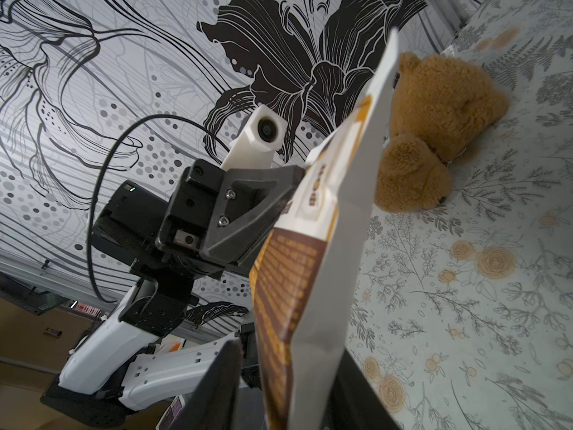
What's the range from the camera to the surface at 564,237?

258 millimeters from the camera.

Work out which of the surface at 138,299 and the brown plush bear located at 436,122 is closer to the camera.

The surface at 138,299 is nearer.

